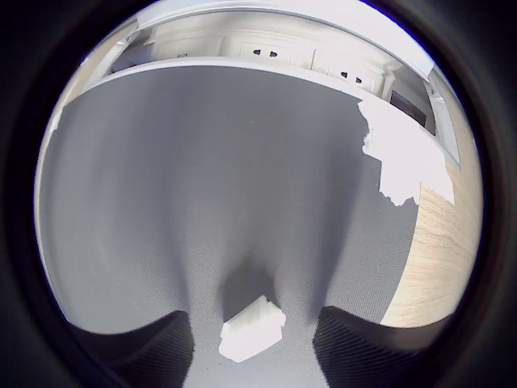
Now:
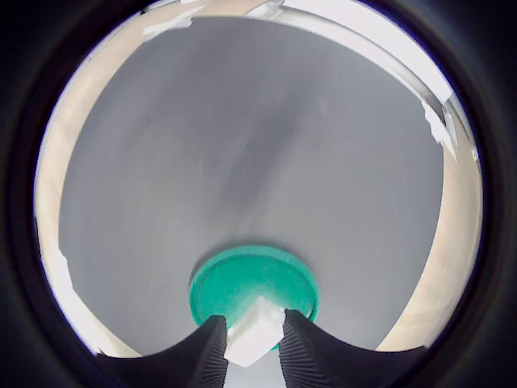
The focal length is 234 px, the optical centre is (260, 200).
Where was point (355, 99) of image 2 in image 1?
[128, 221]
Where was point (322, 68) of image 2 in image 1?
[96, 171]
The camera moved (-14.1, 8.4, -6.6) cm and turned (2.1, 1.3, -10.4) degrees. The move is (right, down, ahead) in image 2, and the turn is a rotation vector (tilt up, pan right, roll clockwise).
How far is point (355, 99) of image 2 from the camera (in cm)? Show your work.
Match in image 1: (128, 221)
Lens distortion: too large to triangulate
Estimated depth ≈ 15.1 cm
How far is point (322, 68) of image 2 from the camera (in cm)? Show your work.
Match in image 1: (96, 171)
Lens distortion: too large to triangulate
Estimated depth ≈ 15.3 cm
